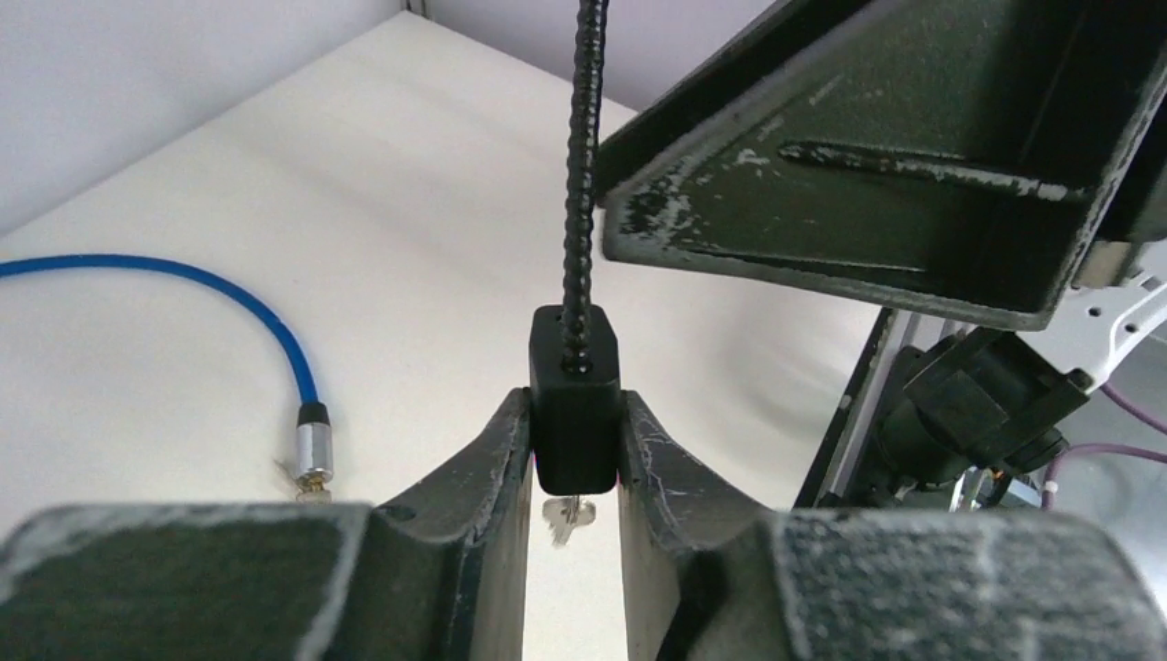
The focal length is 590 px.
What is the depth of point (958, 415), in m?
0.36
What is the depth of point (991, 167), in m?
0.10
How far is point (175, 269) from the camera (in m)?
0.52
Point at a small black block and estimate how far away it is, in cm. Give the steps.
Location: (577, 400)
Edges: (533, 401), (623, 398)
Apparent size = sqrt((623 - 533)^2 + (401 - 398)^2) = 90 px
Physical size ≈ 1.8 cm
Depth = focal length * physical size / apparent size = 590 * 1.8 / 90 = 11.8 cm
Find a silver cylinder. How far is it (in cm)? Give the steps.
Location: (314, 433)
Edges: (314, 423), (314, 478)
Apparent size = 478 - 423 = 55 px
Physical size ≈ 4.0 cm
Depth = focal length * physical size / apparent size = 590 * 4.0 / 55 = 42.9 cm
